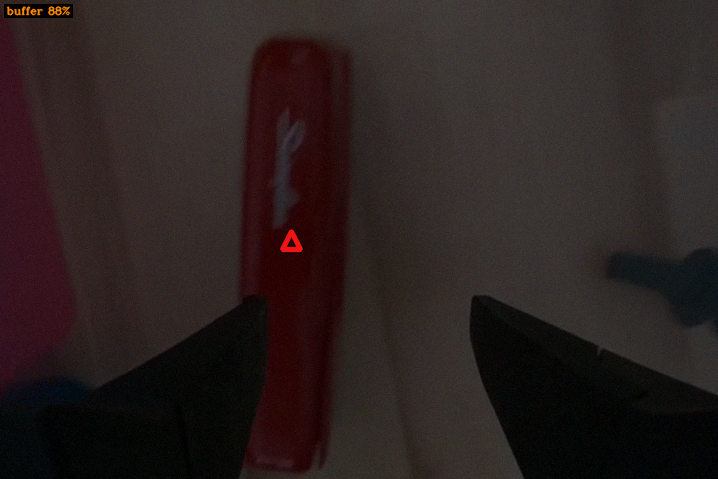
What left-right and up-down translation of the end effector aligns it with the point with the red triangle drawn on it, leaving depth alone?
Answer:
left: 25 millimeters, then up: 7 millimeters
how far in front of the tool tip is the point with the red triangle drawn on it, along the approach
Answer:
~40 millimeters
